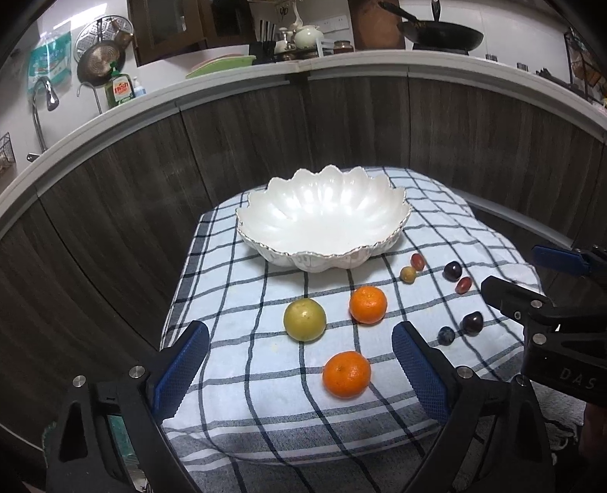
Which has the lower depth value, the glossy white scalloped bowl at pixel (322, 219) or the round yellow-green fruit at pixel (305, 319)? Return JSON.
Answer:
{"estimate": "round yellow-green fruit"}
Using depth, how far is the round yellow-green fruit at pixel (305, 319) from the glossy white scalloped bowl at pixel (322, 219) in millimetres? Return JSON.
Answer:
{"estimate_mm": 244}
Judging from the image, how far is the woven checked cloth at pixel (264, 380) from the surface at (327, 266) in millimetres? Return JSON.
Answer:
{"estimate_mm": 158}
